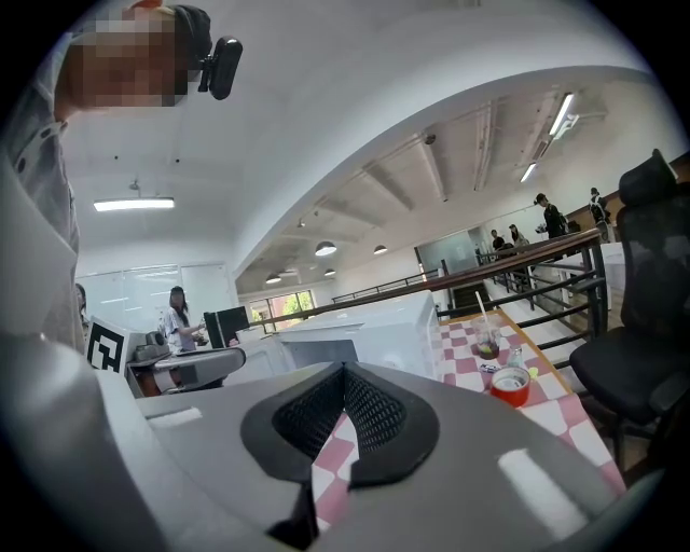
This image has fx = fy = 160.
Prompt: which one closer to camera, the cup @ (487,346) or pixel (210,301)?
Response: It looks like the cup @ (487,346) is nearer.

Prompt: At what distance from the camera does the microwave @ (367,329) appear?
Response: Roughly 0.26 m.

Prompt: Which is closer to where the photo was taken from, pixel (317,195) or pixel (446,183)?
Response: Pixel (317,195), it seems.

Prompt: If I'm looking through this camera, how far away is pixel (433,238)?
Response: Around 4.67 m.

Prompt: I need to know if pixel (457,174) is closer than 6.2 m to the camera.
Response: Yep

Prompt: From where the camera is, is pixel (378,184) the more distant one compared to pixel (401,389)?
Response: Yep

